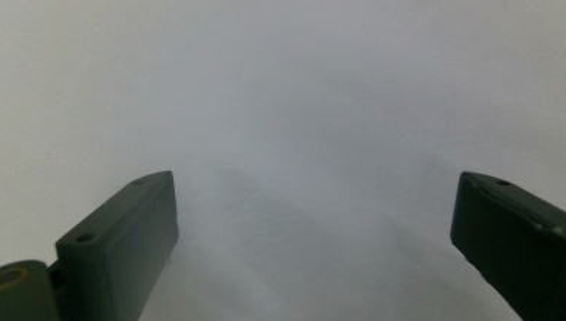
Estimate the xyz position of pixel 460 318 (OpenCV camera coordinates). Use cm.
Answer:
(6.0, 5.4, 10.6)

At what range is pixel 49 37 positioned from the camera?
6.71 inches

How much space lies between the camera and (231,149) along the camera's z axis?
0.138m

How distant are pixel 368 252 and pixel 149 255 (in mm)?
76

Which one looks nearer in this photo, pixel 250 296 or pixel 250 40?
pixel 250 296

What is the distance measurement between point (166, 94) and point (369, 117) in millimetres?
95

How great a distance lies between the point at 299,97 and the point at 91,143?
0.311ft

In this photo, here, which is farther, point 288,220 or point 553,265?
point 288,220

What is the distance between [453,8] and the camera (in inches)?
6.80

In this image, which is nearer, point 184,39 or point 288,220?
point 288,220

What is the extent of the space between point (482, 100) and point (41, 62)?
8.52 inches

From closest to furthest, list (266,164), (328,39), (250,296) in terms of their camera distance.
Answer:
(250,296) < (266,164) < (328,39)

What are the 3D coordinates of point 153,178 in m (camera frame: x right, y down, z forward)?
(-0.036, 0.005, 0.089)

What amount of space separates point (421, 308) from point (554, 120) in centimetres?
10.6

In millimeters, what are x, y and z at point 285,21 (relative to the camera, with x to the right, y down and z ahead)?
(2, -74, 171)

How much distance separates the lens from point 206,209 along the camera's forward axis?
0.126 m

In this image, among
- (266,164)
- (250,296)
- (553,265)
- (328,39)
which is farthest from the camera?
(328,39)

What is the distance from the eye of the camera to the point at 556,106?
144 millimetres

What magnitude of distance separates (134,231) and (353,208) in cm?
8.2

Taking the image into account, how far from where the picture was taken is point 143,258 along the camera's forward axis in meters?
0.075

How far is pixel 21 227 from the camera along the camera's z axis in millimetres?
125

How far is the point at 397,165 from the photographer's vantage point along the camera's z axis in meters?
0.133

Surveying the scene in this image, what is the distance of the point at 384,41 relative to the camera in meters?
0.163
